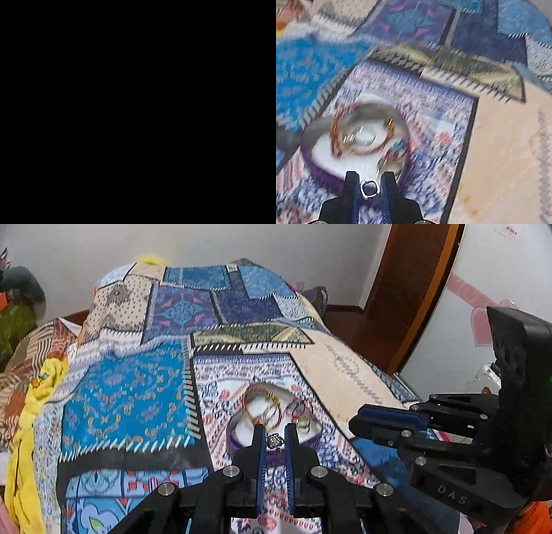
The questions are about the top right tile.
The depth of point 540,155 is two hundred sixty-nine millimetres.
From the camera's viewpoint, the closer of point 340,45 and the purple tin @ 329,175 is the purple tin @ 329,175.
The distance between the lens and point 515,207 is two hundred fourteen millimetres.
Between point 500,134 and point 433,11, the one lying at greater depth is point 433,11.
